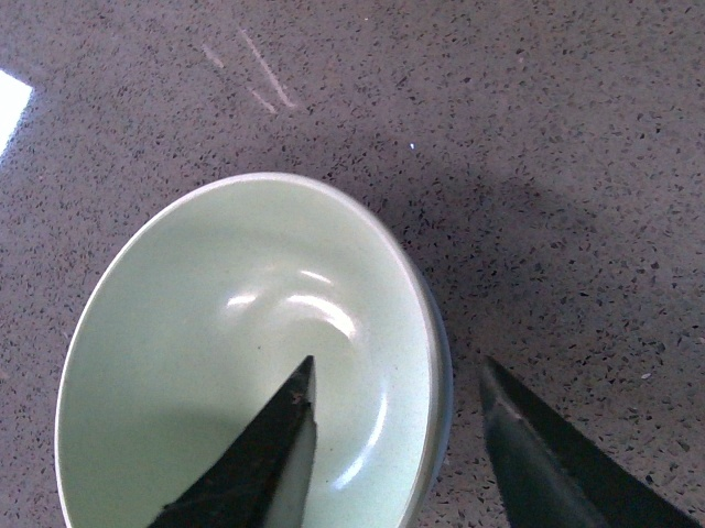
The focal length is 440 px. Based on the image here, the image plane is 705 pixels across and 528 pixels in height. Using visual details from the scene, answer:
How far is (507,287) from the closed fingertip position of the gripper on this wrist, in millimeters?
99

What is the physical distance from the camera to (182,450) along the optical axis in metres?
0.18

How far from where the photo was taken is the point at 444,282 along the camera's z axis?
0.19 m

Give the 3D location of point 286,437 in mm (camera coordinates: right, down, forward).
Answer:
(-11, 28, 73)

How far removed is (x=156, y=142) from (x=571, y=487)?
25.7 centimetres

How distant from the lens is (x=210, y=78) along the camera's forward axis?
0.806 feet

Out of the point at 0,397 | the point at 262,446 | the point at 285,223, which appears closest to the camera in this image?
the point at 262,446

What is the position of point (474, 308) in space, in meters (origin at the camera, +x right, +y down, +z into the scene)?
(0.051, 0.016, 0.183)

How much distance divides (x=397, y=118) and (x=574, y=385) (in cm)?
13.9

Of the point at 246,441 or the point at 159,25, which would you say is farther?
the point at 159,25

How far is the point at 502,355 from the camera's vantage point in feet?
0.58

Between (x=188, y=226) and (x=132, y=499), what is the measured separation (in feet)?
0.34

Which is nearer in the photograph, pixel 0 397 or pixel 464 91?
pixel 464 91

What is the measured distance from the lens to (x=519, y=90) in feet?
0.63

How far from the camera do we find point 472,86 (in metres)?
0.20

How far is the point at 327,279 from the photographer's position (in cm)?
18.8

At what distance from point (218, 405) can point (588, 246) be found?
0.560 feet

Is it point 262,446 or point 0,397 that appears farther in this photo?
point 0,397

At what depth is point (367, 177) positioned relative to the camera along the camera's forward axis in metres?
0.21

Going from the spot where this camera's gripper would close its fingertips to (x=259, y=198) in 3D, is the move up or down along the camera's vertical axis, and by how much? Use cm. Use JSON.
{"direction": "up", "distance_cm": 4.7}

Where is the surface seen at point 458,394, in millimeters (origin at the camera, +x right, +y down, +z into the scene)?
(44, 51, 180)

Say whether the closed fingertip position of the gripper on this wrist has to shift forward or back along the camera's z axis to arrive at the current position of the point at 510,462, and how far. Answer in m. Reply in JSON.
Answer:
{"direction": "back", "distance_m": 0.017}

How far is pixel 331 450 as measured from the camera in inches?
7.41

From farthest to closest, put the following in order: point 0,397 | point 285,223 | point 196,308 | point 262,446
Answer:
point 0,397 → point 196,308 → point 285,223 → point 262,446

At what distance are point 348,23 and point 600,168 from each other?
143 millimetres

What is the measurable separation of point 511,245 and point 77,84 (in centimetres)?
28.1

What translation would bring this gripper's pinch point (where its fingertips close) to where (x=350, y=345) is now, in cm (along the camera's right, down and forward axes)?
(-0.9, 1.1, 9.2)
